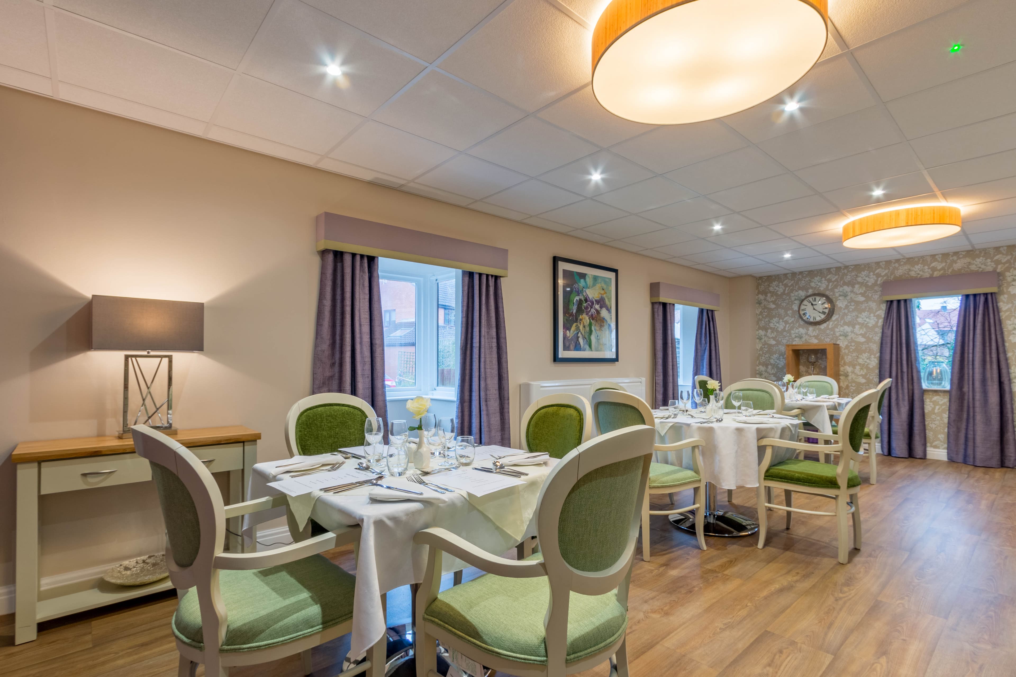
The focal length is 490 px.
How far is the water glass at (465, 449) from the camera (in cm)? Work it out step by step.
Opposite edges: (465, 435), (464, 465)
True span: about 14.0 cm
Apparent span = sqrt((465 - 464)^2 + (465 - 435)^2) = 30 px
Distance from the camera = focal length * true span / apparent span = 490 * 14.0 / 30 = 228.7 cm
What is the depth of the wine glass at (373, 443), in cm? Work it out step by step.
Opposite edges: (373, 417), (373, 469)
True span: about 21.8 cm
Apparent span = 469 - 417 = 52 px
Distance from the camera = focal length * true span / apparent span = 490 * 21.8 / 52 = 205.4 cm
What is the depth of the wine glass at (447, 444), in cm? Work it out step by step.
Opposite edges: (446, 417), (450, 465)
True span: about 21.7 cm
Apparent span = sqrt((450 - 446)^2 + (465 - 417)^2) = 48 px
Distance from the camera = focal length * true span / apparent span = 490 * 21.7 / 48 = 221.5 cm
